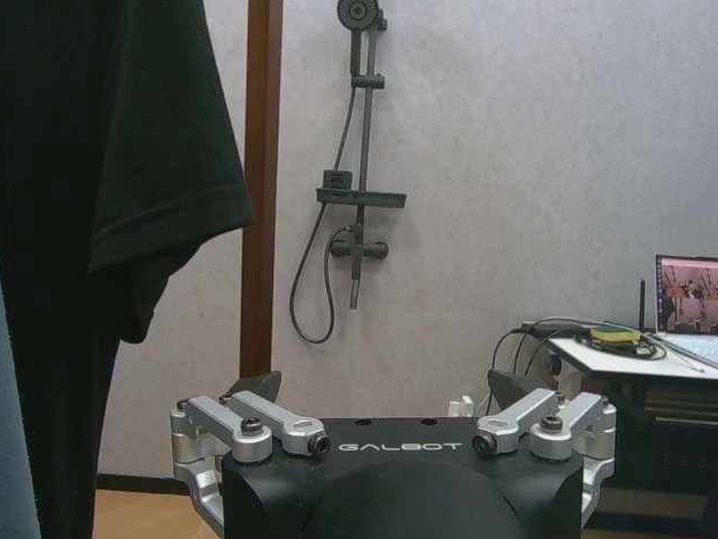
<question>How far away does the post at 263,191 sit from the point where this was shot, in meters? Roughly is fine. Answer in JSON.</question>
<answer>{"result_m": 0.68}</answer>
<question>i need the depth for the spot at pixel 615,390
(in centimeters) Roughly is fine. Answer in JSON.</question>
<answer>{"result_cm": 114}</answer>
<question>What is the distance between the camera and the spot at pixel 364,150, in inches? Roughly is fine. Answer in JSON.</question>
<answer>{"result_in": 56}</answer>
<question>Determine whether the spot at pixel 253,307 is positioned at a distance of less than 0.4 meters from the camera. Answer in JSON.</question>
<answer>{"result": false}</answer>
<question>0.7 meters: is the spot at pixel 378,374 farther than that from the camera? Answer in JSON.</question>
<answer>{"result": true}</answer>
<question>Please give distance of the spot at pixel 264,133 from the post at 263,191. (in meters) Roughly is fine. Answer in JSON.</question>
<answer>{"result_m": 0.09}</answer>
